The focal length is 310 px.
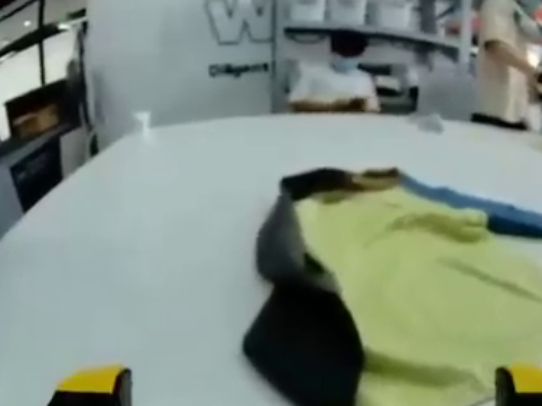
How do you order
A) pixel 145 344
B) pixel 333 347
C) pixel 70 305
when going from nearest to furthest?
pixel 333 347
pixel 145 344
pixel 70 305

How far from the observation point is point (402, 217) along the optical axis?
0.37 m

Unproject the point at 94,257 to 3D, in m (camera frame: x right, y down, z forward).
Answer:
(-0.237, 0.065, 0.356)

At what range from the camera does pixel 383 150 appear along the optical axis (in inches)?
27.56

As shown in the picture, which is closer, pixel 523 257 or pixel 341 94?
pixel 523 257

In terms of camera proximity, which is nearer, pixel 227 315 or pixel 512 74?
pixel 227 315

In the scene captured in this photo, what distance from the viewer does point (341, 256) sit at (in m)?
0.31

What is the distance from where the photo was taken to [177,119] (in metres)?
2.69

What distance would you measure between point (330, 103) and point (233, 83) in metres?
1.27

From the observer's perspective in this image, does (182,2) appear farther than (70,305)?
Yes

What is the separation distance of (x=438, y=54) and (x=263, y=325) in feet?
10.74

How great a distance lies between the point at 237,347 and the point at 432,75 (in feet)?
9.12

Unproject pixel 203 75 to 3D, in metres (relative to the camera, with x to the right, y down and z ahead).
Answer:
(-0.638, -1.157, 2.592)

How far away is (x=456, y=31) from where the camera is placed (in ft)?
7.33

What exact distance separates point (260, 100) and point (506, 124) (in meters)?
2.08

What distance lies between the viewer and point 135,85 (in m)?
2.44

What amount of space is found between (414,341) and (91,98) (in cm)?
267.3

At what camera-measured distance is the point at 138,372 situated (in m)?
0.20

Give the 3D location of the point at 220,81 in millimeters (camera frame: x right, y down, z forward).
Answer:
(-483, -1110, 2646)

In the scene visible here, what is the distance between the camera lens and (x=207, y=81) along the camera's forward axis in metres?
2.62

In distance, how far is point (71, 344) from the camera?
0.23m

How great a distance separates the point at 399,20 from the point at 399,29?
96 millimetres

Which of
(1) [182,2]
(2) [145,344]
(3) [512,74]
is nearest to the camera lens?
(2) [145,344]
